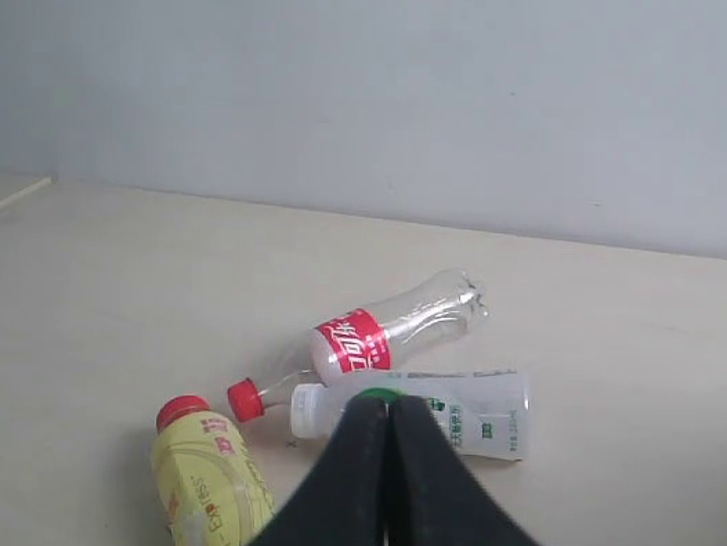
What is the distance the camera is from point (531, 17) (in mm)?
661

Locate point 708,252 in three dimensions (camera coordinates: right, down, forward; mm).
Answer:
(364, -22, 714)

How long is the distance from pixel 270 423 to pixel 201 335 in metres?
0.159

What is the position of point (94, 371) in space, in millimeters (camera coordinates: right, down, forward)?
(-251, 92, 652)

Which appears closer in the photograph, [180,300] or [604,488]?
[604,488]

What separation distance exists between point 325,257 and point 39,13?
20.84 inches

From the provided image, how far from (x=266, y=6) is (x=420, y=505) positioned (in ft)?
2.559

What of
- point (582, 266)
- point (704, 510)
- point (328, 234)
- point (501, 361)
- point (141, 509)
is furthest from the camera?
point (328, 234)

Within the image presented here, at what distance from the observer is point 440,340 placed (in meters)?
0.614

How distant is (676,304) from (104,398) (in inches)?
20.93

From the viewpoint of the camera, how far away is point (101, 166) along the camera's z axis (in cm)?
104.1

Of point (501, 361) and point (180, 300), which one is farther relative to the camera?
point (180, 300)

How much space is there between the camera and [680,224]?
711 mm

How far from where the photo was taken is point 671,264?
0.700 meters

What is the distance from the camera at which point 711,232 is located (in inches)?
27.64

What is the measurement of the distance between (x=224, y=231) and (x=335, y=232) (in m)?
0.147

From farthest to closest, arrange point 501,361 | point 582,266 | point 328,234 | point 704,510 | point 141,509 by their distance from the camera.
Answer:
point 328,234, point 582,266, point 501,361, point 141,509, point 704,510

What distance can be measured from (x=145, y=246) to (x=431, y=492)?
0.826 m

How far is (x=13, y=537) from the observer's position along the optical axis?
1.632 feet

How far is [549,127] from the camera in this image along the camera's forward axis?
0.714m

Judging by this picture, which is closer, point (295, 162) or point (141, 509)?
point (141, 509)

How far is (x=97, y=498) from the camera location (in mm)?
519

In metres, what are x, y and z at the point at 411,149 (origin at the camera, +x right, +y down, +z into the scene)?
(0.056, -0.145, 0.799)
